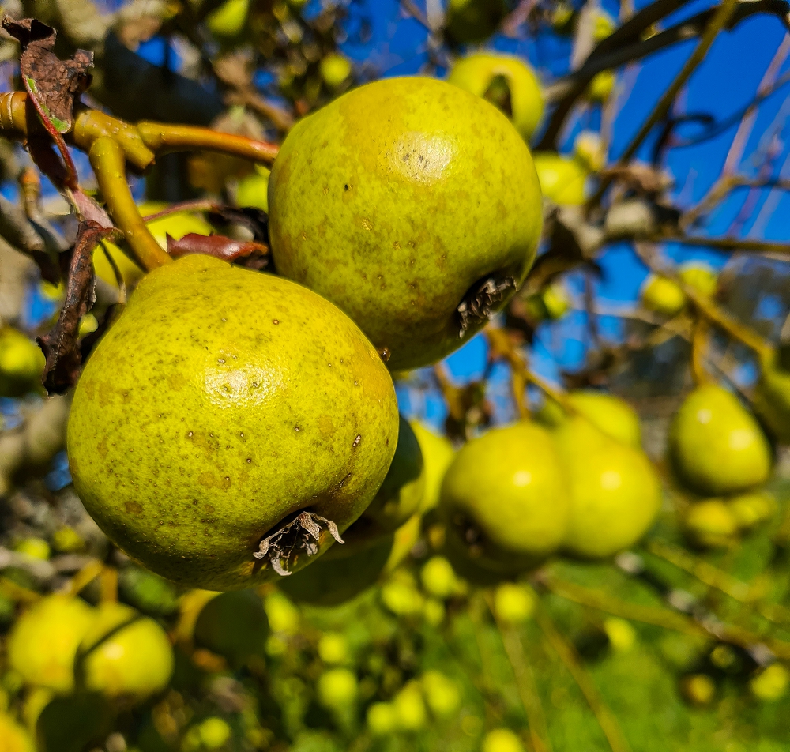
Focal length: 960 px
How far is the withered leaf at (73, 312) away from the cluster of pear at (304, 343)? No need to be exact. 4 cm
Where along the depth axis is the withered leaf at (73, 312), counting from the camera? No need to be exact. 17 cm
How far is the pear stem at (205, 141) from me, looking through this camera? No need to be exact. 20 cm
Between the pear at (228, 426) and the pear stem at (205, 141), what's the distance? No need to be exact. 7 cm
